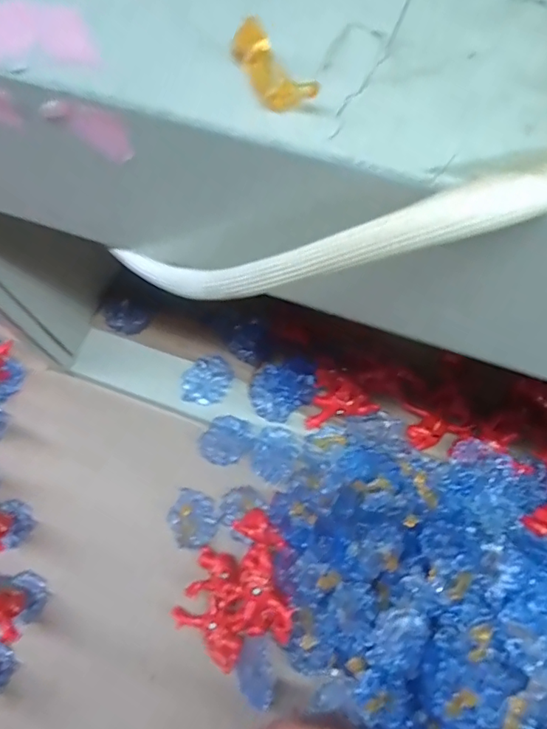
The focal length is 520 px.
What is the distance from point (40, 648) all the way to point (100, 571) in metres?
0.075

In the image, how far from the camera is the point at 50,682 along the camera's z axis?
316mm

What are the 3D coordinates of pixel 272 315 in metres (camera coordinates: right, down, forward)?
(-0.001, -0.035, 0.368)

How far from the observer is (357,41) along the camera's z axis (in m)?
0.116

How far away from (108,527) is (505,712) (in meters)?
0.292

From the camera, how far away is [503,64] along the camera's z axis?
112 mm

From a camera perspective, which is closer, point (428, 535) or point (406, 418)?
point (428, 535)

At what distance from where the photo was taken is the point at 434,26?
118mm

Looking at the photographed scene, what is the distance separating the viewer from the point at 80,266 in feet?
1.214

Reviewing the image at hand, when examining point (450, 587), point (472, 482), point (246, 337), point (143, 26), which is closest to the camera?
point (143, 26)

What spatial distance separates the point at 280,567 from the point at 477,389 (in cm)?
17.5

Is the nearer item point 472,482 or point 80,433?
point 472,482

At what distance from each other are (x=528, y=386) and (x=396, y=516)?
4.94 inches

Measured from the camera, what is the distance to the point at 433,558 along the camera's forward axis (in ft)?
0.926

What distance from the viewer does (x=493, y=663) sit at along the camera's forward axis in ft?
0.888

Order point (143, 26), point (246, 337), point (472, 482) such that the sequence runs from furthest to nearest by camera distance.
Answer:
1. point (246, 337)
2. point (472, 482)
3. point (143, 26)

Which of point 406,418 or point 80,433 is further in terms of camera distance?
point 80,433

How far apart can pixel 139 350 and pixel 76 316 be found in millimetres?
53

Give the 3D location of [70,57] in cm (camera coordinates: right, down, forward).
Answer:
(-4.5, -6.8, 11.7)

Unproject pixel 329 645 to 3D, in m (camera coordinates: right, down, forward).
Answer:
(0.032, 0.159, 0.287)

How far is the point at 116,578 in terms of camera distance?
0.395 m

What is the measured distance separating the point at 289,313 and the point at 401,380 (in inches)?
3.56

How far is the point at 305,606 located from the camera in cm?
29.9
